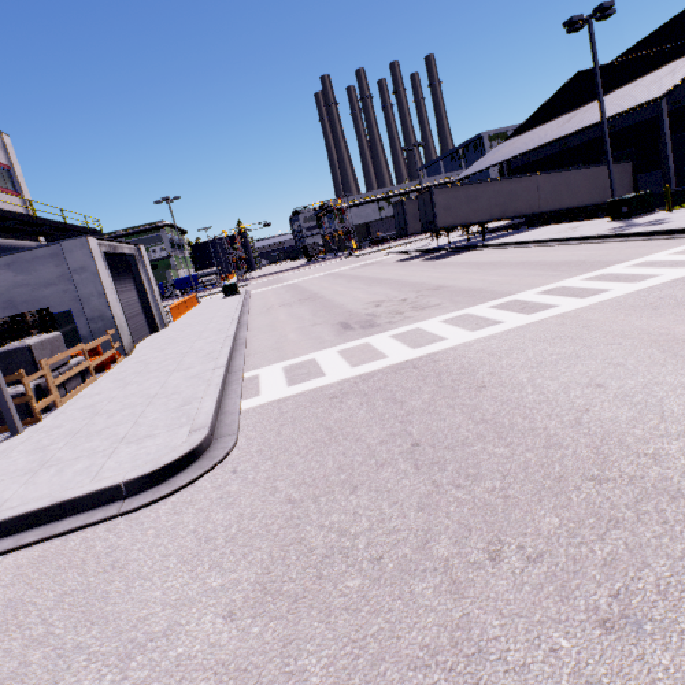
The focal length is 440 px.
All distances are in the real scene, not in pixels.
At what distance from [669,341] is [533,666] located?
578 cm

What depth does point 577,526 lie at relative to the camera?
11.8 ft

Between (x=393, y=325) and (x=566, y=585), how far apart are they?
9.46 metres

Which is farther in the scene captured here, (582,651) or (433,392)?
(433,392)

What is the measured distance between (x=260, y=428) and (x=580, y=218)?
3427 cm

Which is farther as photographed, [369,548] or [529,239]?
[529,239]

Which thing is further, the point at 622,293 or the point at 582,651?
the point at 622,293

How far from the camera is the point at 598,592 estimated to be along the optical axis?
3.02m

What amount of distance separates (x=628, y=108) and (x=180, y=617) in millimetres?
29928

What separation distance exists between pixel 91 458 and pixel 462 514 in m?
5.95

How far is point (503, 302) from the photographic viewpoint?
11799 mm

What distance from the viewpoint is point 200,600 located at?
3835 millimetres

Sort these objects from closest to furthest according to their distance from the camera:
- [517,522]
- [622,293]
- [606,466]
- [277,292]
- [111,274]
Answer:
[517,522]
[606,466]
[622,293]
[111,274]
[277,292]

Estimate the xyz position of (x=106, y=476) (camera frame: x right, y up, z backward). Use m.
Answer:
(-3.33, -1.86, -6.24)

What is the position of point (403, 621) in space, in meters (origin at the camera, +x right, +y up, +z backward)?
(0.42, -1.92, -3.17)

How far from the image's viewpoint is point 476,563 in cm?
350

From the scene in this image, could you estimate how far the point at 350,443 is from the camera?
598cm

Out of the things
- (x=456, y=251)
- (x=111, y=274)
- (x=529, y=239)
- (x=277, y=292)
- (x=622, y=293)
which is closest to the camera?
(x=622, y=293)

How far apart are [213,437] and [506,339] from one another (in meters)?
5.74

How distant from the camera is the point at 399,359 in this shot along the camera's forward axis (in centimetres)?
908

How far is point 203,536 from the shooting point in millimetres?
4731

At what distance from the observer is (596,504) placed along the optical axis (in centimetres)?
379

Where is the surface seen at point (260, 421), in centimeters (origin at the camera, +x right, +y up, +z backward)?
(-141, -133, -760)
